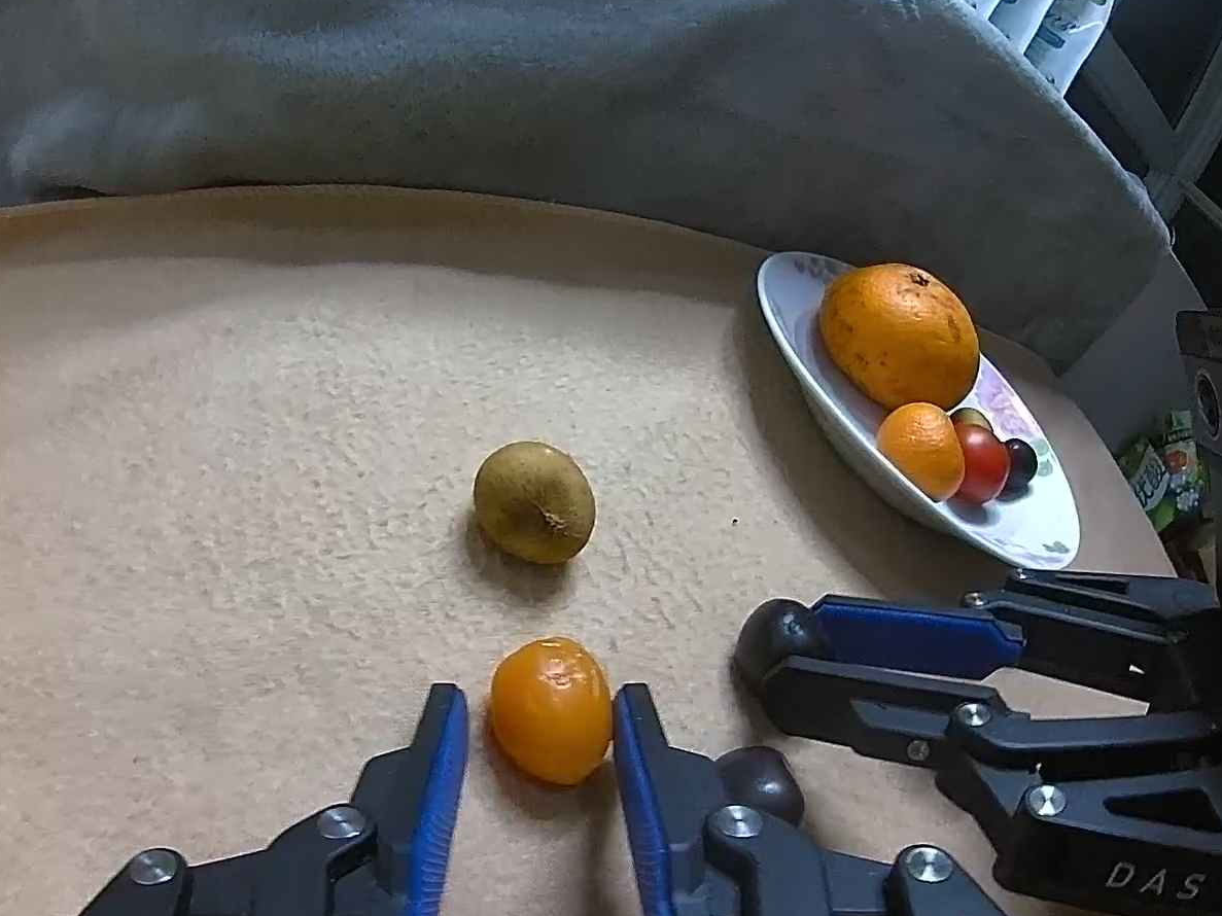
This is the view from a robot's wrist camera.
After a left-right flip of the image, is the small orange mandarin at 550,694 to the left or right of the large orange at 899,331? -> right
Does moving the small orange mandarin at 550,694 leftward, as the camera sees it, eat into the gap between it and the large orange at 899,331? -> no
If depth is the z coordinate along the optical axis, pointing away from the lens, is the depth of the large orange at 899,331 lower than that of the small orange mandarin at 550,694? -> no
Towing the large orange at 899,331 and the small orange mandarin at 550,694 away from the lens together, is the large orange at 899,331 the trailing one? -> no
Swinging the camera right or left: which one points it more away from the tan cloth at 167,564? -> right
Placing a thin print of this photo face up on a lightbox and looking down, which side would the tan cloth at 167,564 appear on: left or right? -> left
